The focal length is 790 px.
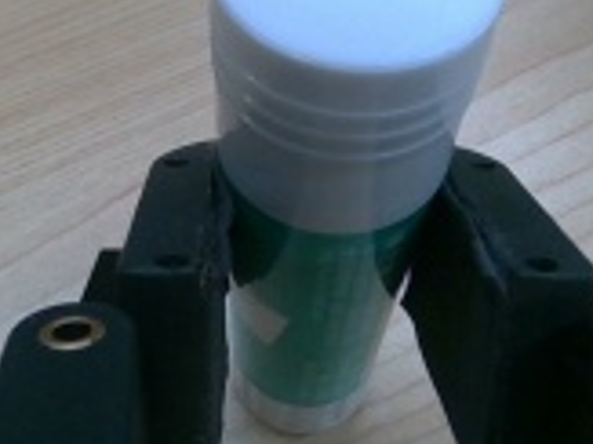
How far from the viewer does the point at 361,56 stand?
0.205 ft

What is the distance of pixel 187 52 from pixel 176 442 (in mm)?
133

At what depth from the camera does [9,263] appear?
16.0 cm

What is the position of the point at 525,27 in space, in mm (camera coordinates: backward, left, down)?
(-204, -59, -50)

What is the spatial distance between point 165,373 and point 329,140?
0.03m

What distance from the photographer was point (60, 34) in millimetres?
193

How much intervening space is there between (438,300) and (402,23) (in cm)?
4.0

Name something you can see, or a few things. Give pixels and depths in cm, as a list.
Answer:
- glue stick (329, 201): 7.7 cm

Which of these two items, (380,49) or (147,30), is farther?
(147,30)

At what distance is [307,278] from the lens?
8.8 centimetres

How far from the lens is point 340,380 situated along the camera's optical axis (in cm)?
11.4

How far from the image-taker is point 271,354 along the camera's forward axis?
107mm

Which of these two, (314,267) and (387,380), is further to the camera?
(387,380)

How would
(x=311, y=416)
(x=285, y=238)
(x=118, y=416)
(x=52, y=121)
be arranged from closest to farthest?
(x=118, y=416)
(x=285, y=238)
(x=311, y=416)
(x=52, y=121)

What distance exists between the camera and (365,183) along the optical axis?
7.4 centimetres

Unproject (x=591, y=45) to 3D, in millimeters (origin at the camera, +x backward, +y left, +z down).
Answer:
(-202, -74, -45)

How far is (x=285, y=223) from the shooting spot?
8.1 centimetres
